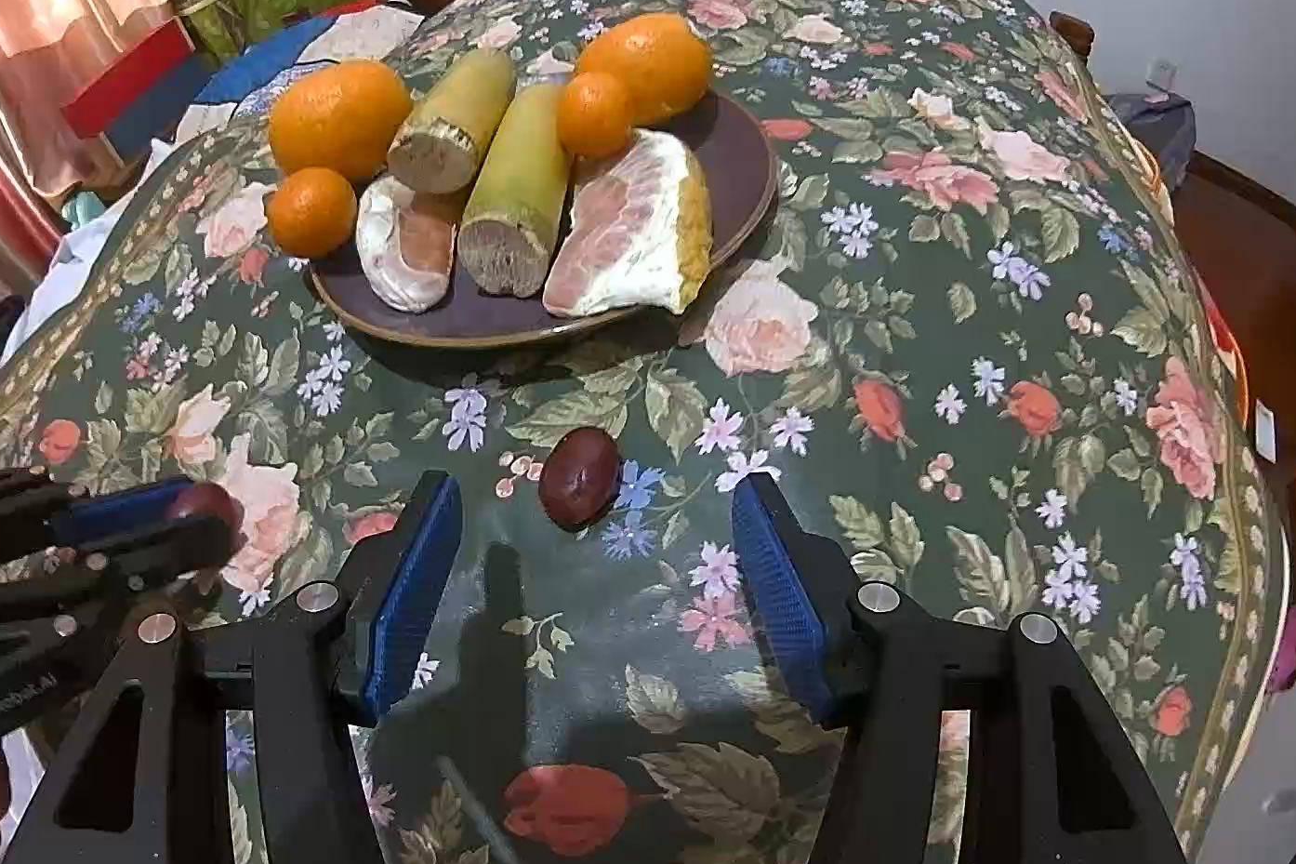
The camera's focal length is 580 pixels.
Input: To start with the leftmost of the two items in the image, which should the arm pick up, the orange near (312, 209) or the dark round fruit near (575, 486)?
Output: The orange
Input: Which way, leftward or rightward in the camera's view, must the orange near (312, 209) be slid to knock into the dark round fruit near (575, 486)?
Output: Rightward
